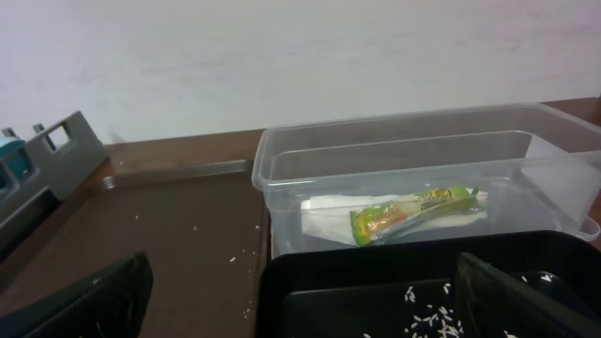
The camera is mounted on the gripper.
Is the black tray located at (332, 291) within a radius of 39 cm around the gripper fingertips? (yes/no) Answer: Yes
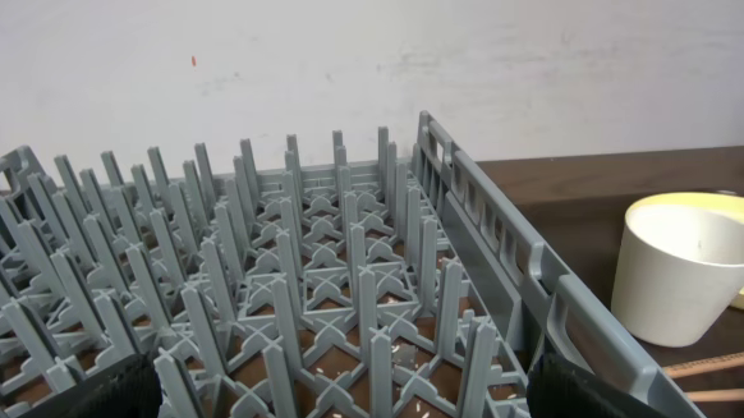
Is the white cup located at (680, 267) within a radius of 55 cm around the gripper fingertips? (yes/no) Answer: Yes
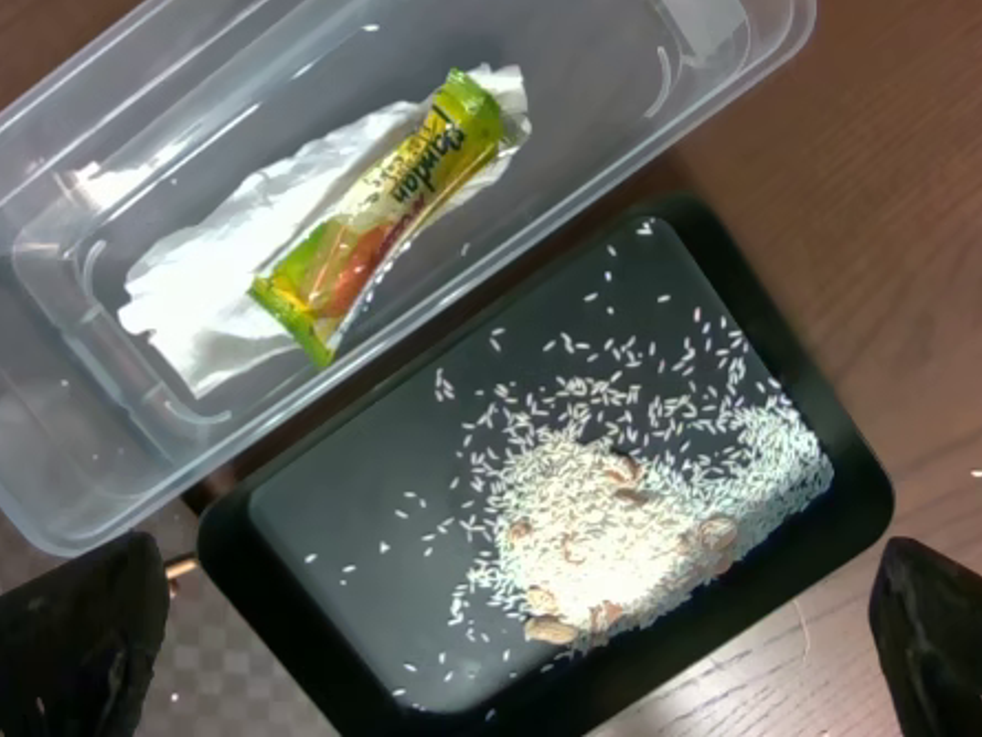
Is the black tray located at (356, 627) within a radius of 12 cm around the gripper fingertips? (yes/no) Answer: No
